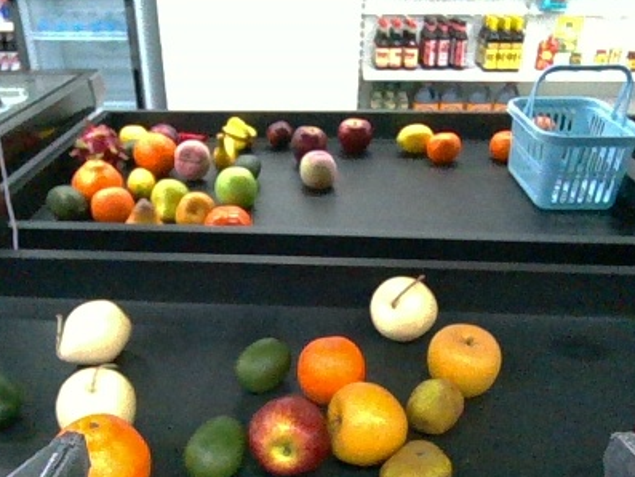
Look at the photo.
Q1. If the wrist rolled 180 degrees so the camera is upside down, would the red apple show up to the left or right of the lemon?
Options: right | left
A1. right

Q2. An arm moving in from the image's left side grabs the first object it reaches horizontally. Which is it, the lemon or the red apple?
Options: the red apple | the lemon
A2. the red apple

Q3. Suppose a cable pulls the lemon and the red apple toward the lens at the same speed. Does the lemon arrive first?
Options: yes | no
A3. no

Q4. If the lemon and the red apple swapped places, would the lemon look smaller to the camera afterward?
Options: no | yes
A4. no

Q5. Rotate this image 180 degrees: would the red apple then appear lower than the lemon?
Options: no | yes
A5. no

